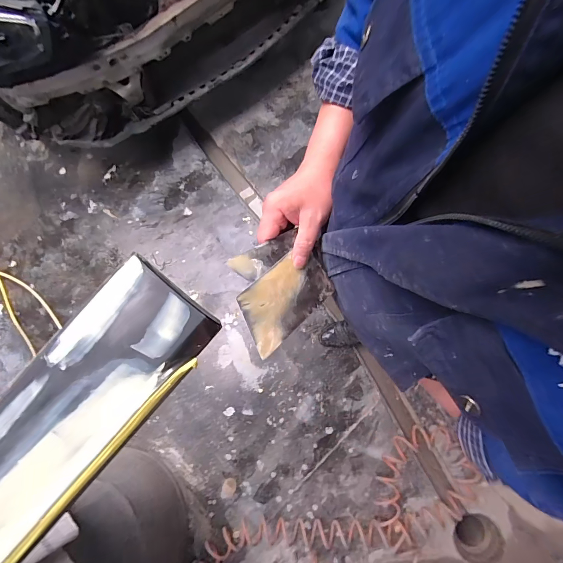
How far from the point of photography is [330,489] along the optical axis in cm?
120.9

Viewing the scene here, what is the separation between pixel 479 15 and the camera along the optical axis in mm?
166

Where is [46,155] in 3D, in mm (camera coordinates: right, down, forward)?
(-1100, -587, 1546)

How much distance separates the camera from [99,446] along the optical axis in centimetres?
38.5

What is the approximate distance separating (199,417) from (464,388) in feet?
4.127

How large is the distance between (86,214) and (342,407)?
138.0 centimetres

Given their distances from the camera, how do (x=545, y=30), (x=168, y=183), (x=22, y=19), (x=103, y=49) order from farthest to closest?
(x=168, y=183), (x=103, y=49), (x=22, y=19), (x=545, y=30)

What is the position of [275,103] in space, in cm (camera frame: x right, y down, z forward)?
(-2.9, -83.4, 154.9)

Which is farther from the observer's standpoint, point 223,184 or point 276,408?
point 223,184

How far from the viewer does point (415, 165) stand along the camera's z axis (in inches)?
8.61

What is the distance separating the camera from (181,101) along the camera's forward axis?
130.5 cm

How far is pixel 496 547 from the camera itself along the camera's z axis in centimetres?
111.8

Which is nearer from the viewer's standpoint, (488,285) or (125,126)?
(488,285)

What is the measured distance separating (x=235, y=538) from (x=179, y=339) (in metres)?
1.146

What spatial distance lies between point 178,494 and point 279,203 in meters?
1.323

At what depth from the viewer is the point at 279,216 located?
349mm

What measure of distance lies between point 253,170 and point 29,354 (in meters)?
1.257

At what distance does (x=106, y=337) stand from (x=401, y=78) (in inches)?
15.63

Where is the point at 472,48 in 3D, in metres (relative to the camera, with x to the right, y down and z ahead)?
(0.098, -0.120, 0.170)

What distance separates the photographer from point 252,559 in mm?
1165

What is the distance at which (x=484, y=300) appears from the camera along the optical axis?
17.7 centimetres

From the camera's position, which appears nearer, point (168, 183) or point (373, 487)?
point (373, 487)

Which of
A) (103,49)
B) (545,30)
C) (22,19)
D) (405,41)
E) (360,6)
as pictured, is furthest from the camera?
(103,49)
